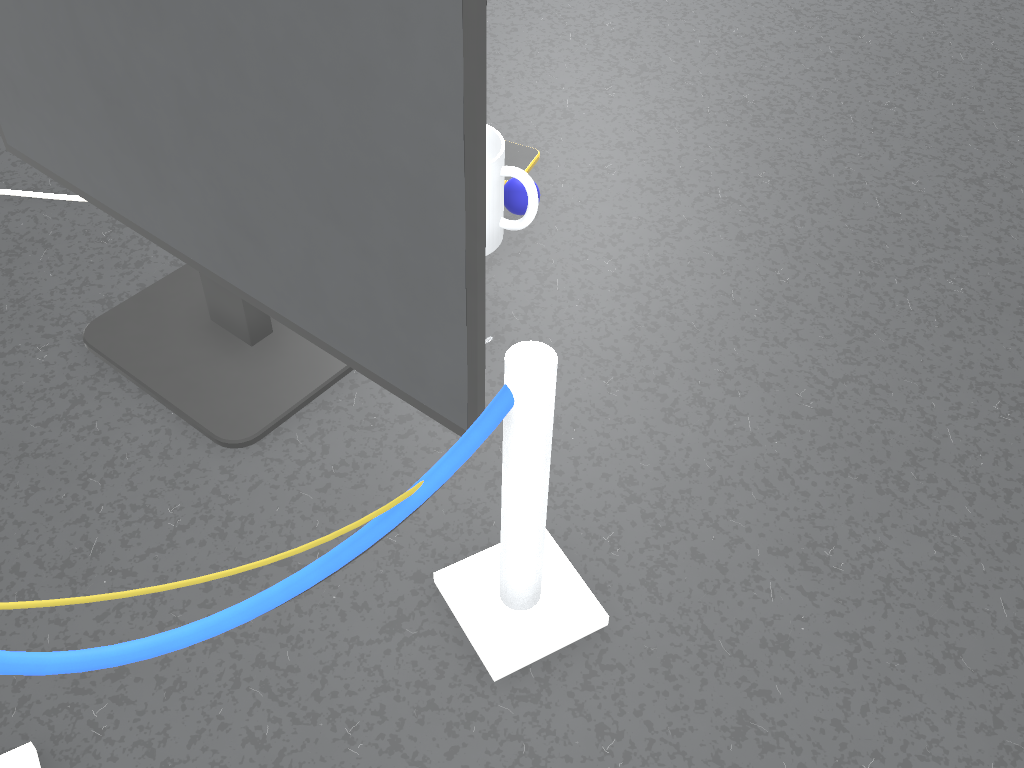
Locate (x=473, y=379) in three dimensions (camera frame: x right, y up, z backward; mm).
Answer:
(-26, 3, -703)

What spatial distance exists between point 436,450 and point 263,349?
19.0cm

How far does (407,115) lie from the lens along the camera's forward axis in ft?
1.946

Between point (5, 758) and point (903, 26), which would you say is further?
point (903, 26)

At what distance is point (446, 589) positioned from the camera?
2.430 ft

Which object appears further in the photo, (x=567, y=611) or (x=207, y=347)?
(x=207, y=347)

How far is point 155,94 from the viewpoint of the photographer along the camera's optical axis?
761 mm

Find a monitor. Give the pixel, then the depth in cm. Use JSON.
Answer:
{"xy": [272, 192], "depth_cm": 73.3}

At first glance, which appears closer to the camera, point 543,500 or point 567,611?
point 543,500

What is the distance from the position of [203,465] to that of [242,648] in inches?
6.89

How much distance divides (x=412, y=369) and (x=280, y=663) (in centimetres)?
22.2

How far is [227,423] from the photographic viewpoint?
85.4cm

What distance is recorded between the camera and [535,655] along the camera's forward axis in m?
0.710

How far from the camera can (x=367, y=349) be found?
0.770 m

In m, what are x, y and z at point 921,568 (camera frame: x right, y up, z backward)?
(0.306, -0.138, -0.780)

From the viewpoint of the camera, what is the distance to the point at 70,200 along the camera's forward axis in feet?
3.543

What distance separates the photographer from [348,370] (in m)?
0.907

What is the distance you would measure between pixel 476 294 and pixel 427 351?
8.7 cm
